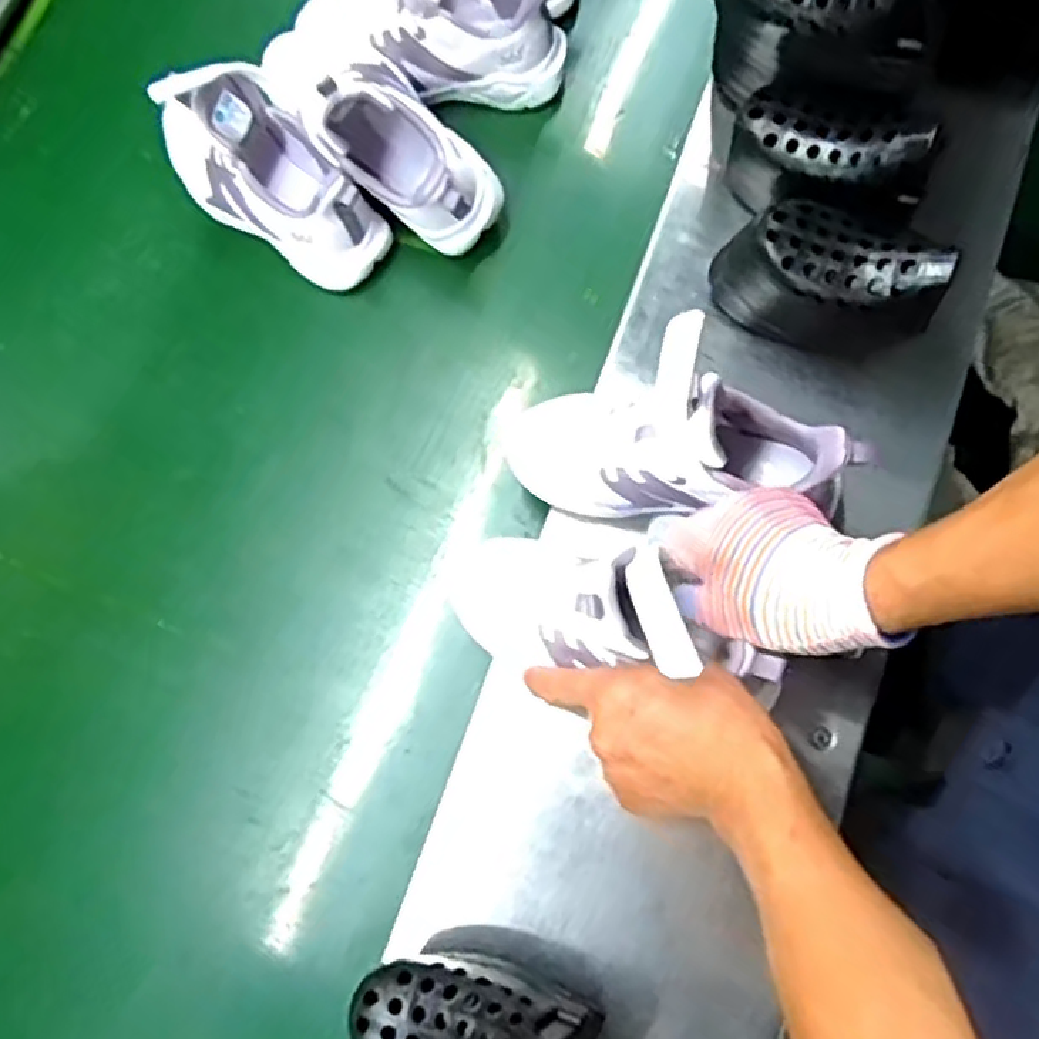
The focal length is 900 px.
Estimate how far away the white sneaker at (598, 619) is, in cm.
54.6
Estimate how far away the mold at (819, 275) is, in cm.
58.9
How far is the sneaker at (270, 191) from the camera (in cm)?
64.9
